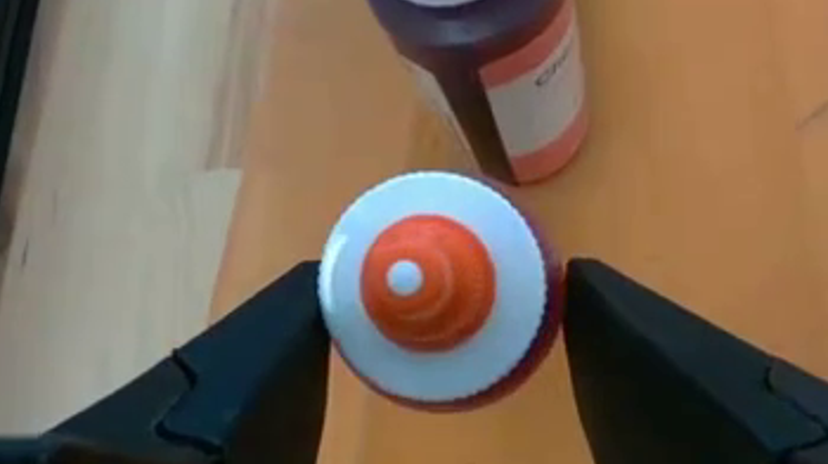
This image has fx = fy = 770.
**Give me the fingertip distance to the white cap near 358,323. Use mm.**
About 21 mm.

